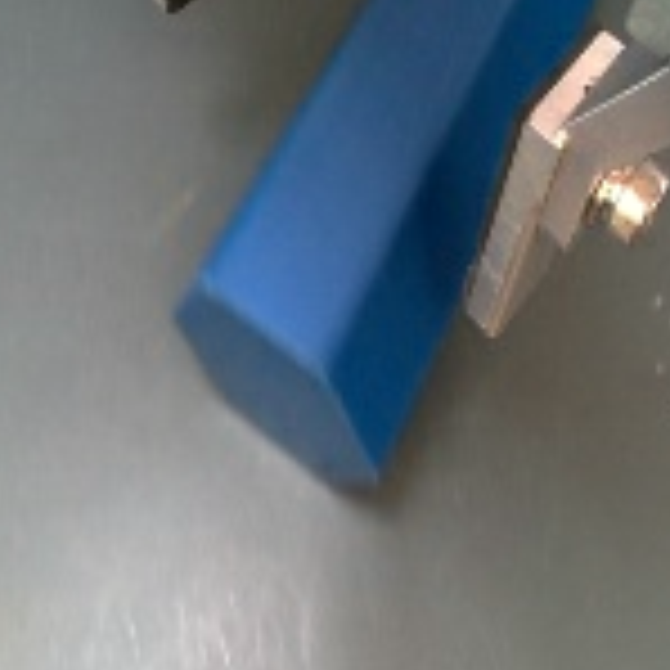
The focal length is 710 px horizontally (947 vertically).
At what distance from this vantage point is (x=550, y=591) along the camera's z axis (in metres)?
0.15

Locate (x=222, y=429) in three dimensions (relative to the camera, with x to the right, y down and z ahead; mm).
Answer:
(-26, 16, 165)

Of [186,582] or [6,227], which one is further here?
[6,227]

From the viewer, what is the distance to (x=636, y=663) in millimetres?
150

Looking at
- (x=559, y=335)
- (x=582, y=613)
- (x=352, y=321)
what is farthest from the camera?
(x=559, y=335)

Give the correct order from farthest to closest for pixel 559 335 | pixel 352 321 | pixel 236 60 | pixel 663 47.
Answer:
pixel 236 60 > pixel 559 335 > pixel 352 321 > pixel 663 47

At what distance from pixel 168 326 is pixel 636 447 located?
0.11 meters

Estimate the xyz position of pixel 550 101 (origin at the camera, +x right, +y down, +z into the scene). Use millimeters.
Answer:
(33, -27, 108)

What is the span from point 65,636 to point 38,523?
20 mm

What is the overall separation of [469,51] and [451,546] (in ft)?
0.26

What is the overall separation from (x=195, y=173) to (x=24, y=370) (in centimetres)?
5.9

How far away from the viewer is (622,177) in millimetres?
107

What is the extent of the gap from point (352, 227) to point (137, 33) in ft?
0.37

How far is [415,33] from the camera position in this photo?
148 mm

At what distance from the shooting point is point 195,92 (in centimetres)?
20.0

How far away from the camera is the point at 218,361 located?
0.15m

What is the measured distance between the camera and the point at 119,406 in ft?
0.55

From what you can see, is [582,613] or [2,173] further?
[2,173]

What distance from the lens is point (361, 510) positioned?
159 millimetres

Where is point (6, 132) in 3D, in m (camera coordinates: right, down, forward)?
(-0.095, -0.044, 0.195)

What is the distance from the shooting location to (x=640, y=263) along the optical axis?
182mm

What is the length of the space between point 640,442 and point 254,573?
0.09 m
